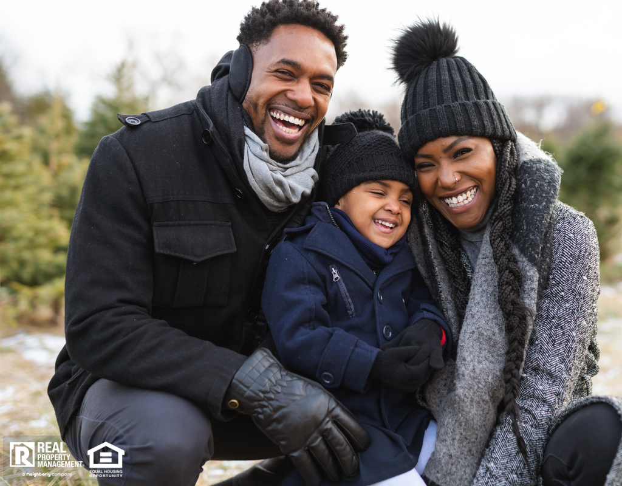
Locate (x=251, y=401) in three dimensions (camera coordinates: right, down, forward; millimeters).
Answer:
(-204, 545, 1585)

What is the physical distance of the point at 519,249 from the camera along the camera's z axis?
195 centimetres

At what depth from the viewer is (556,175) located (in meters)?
2.00

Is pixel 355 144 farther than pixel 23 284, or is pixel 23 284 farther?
pixel 23 284

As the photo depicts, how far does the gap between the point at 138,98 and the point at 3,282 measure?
378 cm

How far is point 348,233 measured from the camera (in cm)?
217

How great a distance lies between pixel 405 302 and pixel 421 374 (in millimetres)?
459

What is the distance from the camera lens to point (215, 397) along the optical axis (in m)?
1.59

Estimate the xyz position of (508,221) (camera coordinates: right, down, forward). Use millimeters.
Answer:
(861, -94, 2004)

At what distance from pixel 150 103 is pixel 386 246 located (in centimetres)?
786

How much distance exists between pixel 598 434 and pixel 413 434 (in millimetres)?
682

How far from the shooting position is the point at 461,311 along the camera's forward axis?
7.11 ft

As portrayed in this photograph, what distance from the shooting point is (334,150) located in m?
2.42

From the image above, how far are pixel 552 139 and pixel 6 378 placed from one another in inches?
432

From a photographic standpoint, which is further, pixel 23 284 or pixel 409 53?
pixel 23 284

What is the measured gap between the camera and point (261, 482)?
7.92 ft

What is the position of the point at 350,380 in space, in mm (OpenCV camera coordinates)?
(149, 522, 1747)

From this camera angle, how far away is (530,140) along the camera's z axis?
2.28 metres

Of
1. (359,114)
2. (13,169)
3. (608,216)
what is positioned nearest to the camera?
(359,114)

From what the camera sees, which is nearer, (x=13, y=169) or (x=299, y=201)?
(x=299, y=201)

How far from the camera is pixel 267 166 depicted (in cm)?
199

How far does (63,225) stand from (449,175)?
4930mm

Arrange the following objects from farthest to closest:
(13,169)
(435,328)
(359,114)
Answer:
(13,169)
(359,114)
(435,328)
